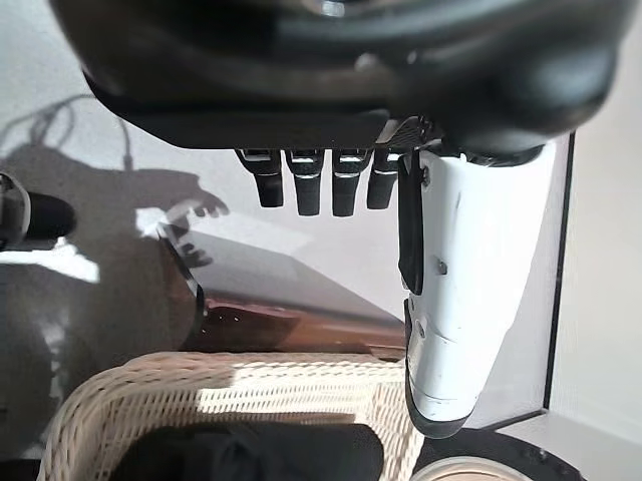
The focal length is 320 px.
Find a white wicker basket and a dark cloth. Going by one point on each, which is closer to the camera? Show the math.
White wicker basket: pixel (371, 403), depth ≈ 37.6 cm
Dark cloth: pixel (231, 451), depth ≈ 23.9 cm
Comparison: 23.9 < 37.6
Answer: dark cloth
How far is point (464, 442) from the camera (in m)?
0.537
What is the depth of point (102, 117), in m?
0.491
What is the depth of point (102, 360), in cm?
50.1
